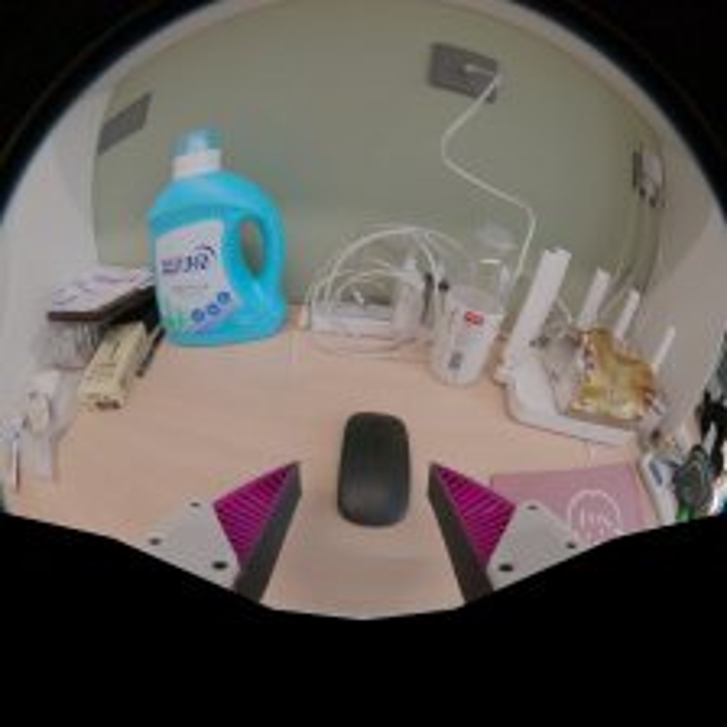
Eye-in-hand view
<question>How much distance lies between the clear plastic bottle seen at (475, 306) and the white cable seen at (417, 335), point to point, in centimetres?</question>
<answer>10.2</answer>
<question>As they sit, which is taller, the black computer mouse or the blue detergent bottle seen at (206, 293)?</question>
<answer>blue detergent bottle</answer>
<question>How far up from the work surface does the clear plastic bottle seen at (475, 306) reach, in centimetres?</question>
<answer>17.9</answer>
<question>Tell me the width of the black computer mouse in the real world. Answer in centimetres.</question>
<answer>5.0</answer>
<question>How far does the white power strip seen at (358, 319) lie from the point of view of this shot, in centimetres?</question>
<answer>36.8</answer>
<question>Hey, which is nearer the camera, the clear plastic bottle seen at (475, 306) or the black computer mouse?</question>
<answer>black computer mouse</answer>
